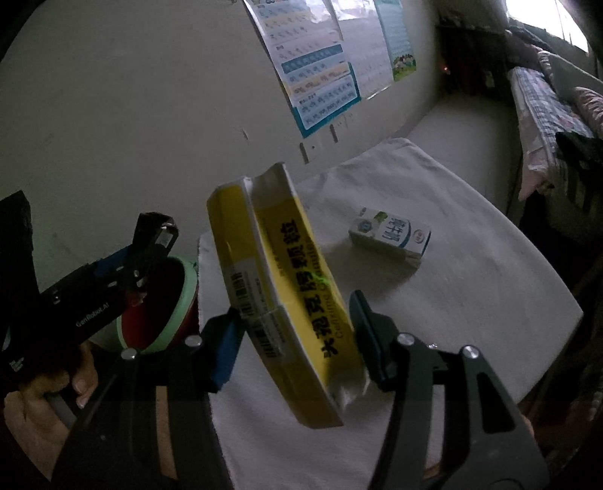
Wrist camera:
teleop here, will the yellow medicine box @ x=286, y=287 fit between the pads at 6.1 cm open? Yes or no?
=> yes
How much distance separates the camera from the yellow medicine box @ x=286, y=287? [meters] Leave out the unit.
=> 0.096
